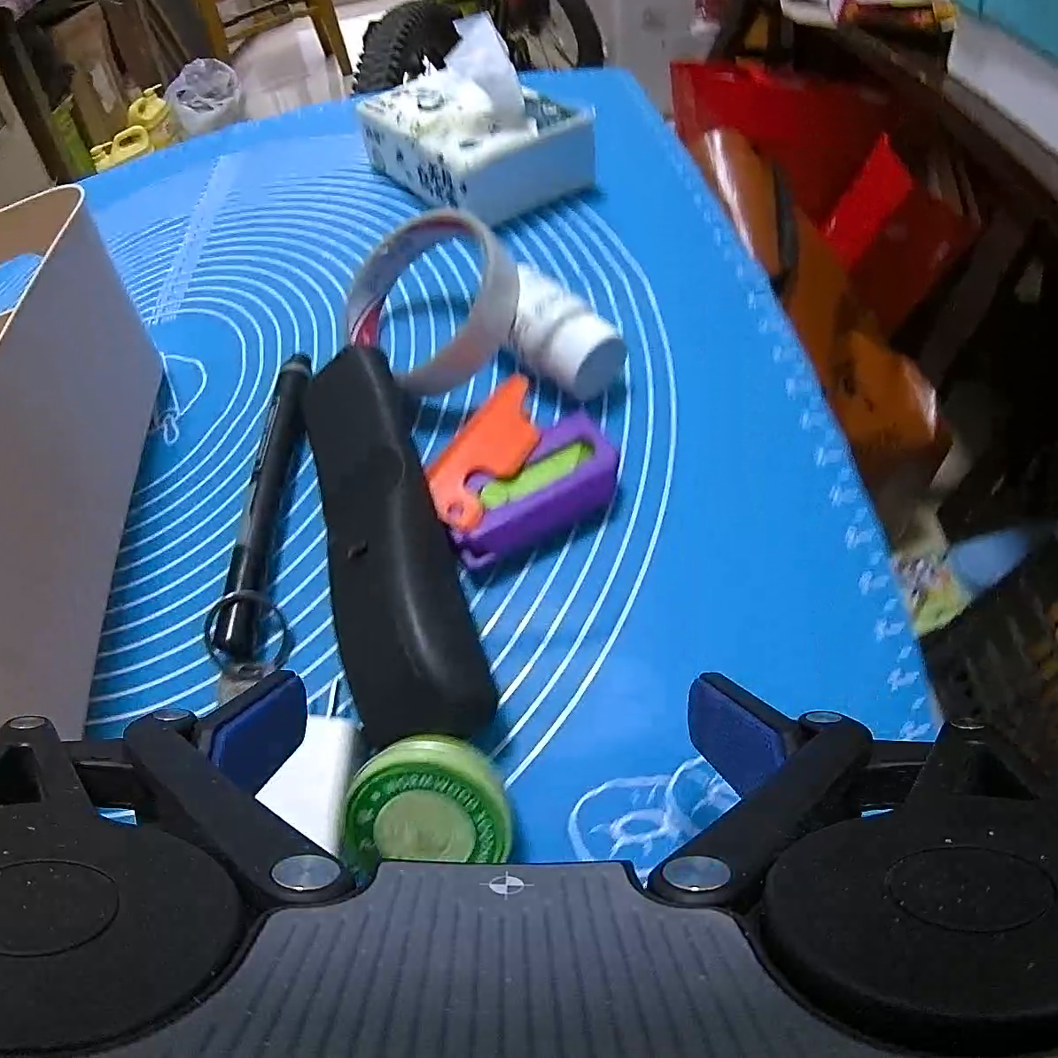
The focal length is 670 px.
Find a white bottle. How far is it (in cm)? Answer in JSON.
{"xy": [561, 339], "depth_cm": 25.6}
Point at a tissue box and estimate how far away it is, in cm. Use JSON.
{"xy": [432, 132], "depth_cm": 32.2}
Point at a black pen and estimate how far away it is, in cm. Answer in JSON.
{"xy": [236, 627], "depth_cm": 22.3}
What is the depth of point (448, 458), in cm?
24.4
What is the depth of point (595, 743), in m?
0.207
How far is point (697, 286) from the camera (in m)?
0.312
